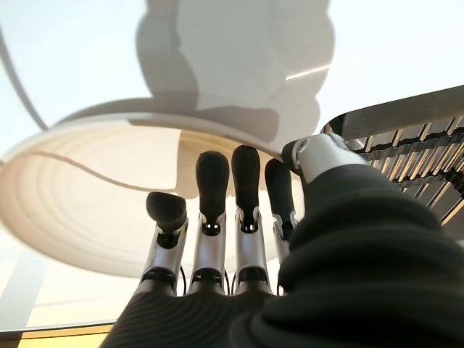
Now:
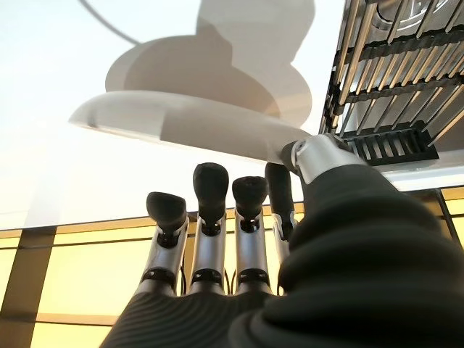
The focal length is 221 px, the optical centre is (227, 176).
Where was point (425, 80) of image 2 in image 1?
[409, 177]
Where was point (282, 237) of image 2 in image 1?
on the gripper
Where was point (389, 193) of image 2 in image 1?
on the gripper
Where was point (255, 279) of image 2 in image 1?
on the gripper
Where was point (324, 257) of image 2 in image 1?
on the gripper
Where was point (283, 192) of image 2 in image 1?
on the gripper
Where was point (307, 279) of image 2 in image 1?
on the gripper
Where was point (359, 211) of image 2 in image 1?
on the gripper
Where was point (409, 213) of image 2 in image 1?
on the gripper
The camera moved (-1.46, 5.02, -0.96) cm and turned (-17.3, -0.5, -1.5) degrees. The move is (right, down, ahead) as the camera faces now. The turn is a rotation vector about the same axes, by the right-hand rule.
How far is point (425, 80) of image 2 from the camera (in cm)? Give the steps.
Same point in image 1: (409, 177)
Lens distortion: small
Corrected for the turn = (409, 177) rotated by (17.3, 0.5, 1.5) degrees = (421, 113)
Parallax in y = 113 - 80 = 33 px
Pixels from centre = 113 - 176 = -63 px
Depth = (focal length * move down - pixels from centre * move ahead) / parallax = (221 * 5.02 - (-63) * (-0.96)) / 33 = (1109.42 - 60.48) / 33 = 1048.94 / 33 = 31.8 cm
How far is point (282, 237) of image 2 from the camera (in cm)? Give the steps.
Same point in image 1: it moves with the camera, so can't triangulate
Depth: about 11.8 cm
